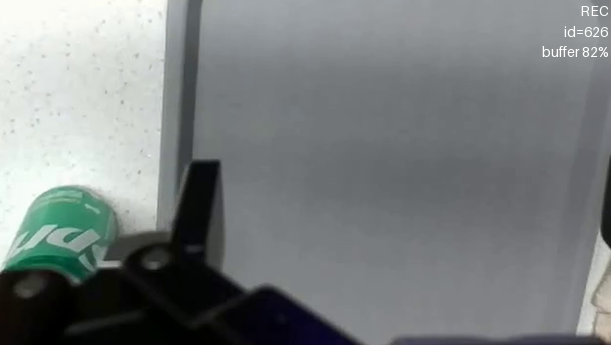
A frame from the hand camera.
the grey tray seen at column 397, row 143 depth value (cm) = 47.9
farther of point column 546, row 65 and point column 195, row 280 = point column 546, row 65
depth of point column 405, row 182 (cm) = 49.0
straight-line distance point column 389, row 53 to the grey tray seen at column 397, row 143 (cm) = 6.2
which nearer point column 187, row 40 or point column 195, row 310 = point column 195, row 310
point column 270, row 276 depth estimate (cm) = 49.5
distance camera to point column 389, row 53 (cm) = 45.6
